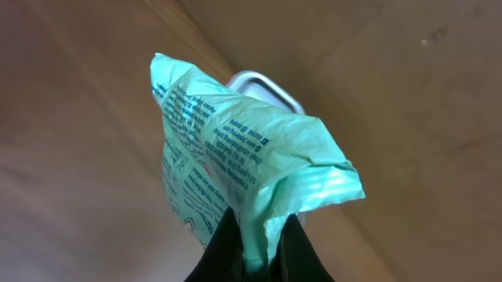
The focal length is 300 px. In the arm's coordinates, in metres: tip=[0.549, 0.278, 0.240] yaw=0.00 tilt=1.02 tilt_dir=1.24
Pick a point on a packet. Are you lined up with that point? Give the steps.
Packet: at (240, 166)
Where the gripper would land if lowered vertically: (269, 224)
Error right in the picture ≈ -0.015 m
Error up in the picture ≈ 0.014 m
Picture right, in the arm's axes = (cos(yaw), sin(yaw)) = (cos(0.00), sin(0.00)) = (1.000, 0.000)
Picture up, in the arm's axes = (-sin(yaw), cos(yaw)) = (0.000, 1.000)
Move = error right × picture right + error up × picture up = -0.015 × (1.000, 0.000) + 0.014 × (0.000, 1.000) = (-0.015, 0.014) m
Goal = tip + move = (0.549, 0.278) + (-0.015, 0.014) = (0.534, 0.292) m
Length of the move = √((-0.015)² + 0.014²) = 0.021 m
Lined up (within 0.02 m)? 0.021 ≥ 0.02, so no
